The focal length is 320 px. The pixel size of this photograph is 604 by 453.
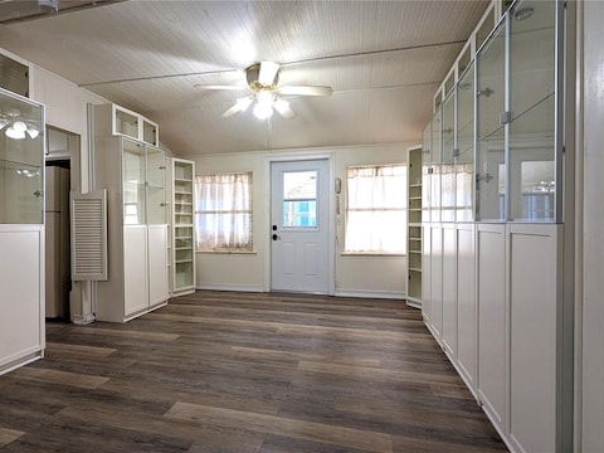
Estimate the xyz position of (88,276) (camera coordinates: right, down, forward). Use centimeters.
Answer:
(-227, 53, 314)

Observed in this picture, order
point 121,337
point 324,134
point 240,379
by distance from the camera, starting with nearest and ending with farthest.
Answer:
point 240,379 → point 121,337 → point 324,134

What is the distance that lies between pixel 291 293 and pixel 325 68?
316cm

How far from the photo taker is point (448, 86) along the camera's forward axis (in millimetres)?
2970

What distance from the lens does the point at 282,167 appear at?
498 cm

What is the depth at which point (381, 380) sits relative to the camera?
221cm

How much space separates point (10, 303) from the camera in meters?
2.09

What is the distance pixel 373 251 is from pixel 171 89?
3.36m

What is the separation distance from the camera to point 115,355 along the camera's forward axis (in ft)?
7.99

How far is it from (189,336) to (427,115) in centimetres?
370

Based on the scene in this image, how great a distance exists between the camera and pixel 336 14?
2338mm

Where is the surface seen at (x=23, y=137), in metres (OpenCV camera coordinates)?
(-2.26, -0.72, 2.34)

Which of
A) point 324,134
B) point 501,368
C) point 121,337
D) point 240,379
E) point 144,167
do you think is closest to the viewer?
point 501,368

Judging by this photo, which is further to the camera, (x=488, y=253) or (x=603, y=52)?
(x=488, y=253)

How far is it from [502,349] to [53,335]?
359 centimetres

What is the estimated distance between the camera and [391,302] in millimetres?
4418

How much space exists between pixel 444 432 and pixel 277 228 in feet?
11.9

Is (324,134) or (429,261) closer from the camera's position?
(429,261)

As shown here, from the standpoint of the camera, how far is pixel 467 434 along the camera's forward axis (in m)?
1.69

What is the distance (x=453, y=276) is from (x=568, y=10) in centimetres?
165

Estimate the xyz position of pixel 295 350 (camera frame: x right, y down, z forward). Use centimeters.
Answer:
(-7, 105, 268)

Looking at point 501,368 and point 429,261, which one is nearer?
point 501,368

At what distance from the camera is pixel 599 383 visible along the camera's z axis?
28.9 inches
